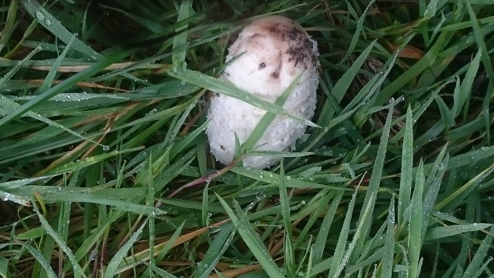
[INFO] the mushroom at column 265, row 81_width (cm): 5.0
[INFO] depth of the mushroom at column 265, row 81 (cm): 25.4
